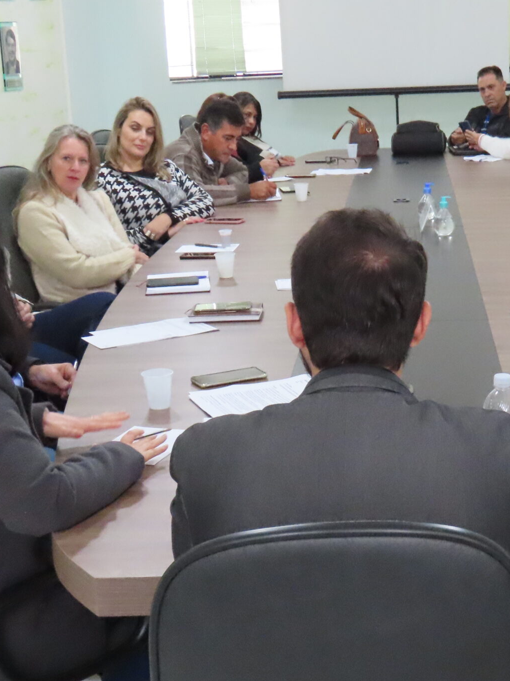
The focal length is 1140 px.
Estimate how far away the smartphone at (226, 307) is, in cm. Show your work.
Edge pixels: (193, 309), (253, 307)
Actual size across the view ≈ 16.0 cm
Size in pixels = sqrt((253 - 193)^2 + (309 - 307)^2) = 60 px
Depth = focal length * actual size / size in pixels = 1140 * 16.0 / 60 = 304.0 cm
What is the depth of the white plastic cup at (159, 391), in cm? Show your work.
Edge pixels: (156, 368), (156, 410)
Actual size across the view ≈ 8.2 cm
Size in pixels = 410 - 368 = 42 px
Depth = focal length * actual size / size in pixels = 1140 * 8.2 / 42 = 222.6 cm
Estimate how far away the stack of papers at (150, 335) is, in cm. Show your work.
Edge pixels: (86, 342), (206, 323)
Actual size across the view ≈ 30.4 cm
Size in pixels = sqrt((206 - 86)^2 + (342 - 323)^2) = 121 px
Depth = focal length * actual size / size in pixels = 1140 * 30.4 / 121 = 286.4 cm
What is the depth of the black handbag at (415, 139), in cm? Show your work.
Edge pixels: (391, 140), (446, 138)
Actual size across the view ≈ 33.9 cm
Size in pixels = sqrt((446 - 391)^2 + (140 - 138)^2) = 55 px
Depth = focal length * actual size / size in pixels = 1140 * 33.9 / 55 = 702.7 cm
